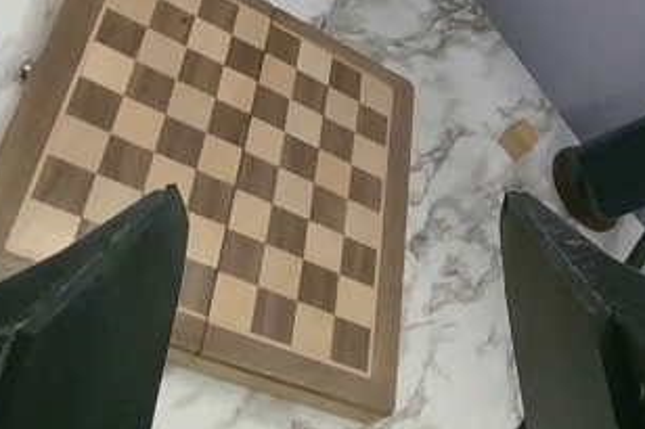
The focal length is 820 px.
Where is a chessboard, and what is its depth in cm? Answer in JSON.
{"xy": [172, 78], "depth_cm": 55.8}
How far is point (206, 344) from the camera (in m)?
0.479
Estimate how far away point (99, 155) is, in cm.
49.6
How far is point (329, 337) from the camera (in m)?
0.533
